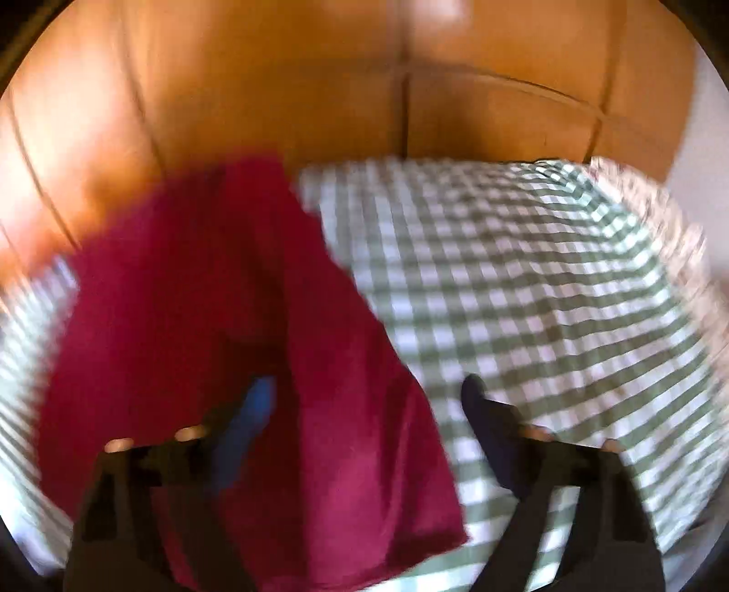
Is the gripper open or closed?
It looks open.
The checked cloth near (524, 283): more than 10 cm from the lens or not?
yes
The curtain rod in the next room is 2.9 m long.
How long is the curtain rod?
The curtain rod is 2.9 m long.
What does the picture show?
It shows a dark red cloth spread over a green and white checked cloth, in front of a brown panelled backing.
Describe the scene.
A dark red cloth lies on top of a green and white checked cloth. Behind them is a glossy brown panelled surface. Dark, blurry gripper fingers are visible at the bottom of the view.
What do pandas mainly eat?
Pandas mainly eat bamboo.
